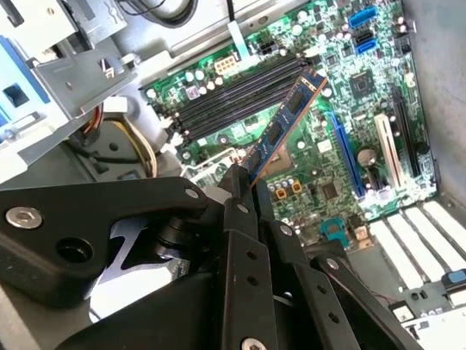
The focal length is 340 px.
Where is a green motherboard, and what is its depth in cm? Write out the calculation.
Location: (354, 164)
Opposite edges: (261, 30), (370, 238)
Size in the image = sqrt((370 - 261)**2 + (238 - 30)**2) = 235 px
Actual size ~ 25.1 cm
Depth = focal length * actual size / size in the image = 340 * 25.1 / 235 = 36.3 cm
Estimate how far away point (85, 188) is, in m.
0.088
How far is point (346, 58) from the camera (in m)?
0.318
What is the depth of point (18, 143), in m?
0.206
